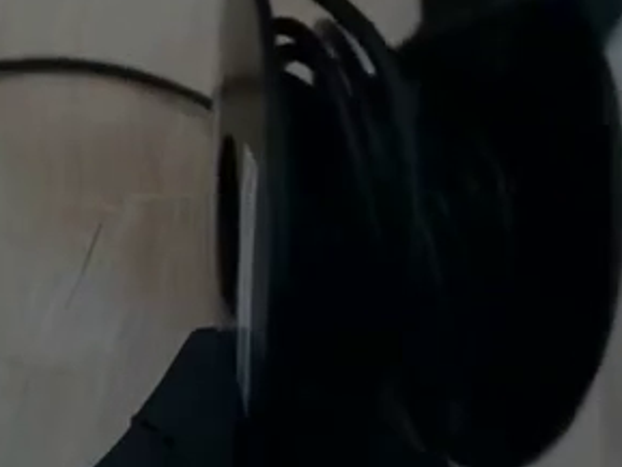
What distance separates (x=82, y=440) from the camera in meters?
0.111

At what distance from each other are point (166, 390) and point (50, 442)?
0.137ft

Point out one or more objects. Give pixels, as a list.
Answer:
- round black disc (506, 259)

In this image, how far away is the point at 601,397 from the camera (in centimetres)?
13.9

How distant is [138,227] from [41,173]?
23 millimetres

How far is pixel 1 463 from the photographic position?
0.106 m

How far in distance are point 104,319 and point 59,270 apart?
1.3 cm

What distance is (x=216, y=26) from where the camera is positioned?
159mm

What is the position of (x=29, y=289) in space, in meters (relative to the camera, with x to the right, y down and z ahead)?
(-0.051, 0.010, 0.120)

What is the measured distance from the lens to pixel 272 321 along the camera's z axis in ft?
0.294

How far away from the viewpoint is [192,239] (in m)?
0.135

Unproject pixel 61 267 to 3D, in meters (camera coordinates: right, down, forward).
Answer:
(-0.046, 0.006, 0.124)

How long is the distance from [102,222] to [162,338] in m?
0.027

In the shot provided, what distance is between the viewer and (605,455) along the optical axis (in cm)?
13.4

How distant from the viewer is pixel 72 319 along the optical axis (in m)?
0.119
